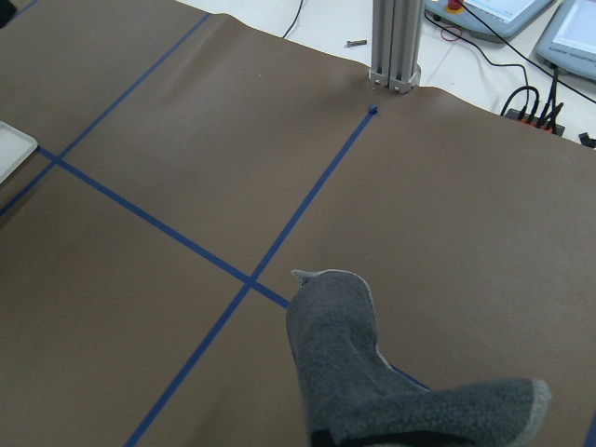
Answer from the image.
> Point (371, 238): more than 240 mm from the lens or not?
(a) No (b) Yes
b
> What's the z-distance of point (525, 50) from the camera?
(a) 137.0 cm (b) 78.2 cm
b
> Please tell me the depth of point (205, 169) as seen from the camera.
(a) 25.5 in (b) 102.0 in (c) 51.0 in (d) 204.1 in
a
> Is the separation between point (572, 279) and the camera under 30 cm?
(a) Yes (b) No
b
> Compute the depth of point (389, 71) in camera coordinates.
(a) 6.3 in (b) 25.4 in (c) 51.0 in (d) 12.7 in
b
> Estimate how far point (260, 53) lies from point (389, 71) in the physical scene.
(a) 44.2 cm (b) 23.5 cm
b
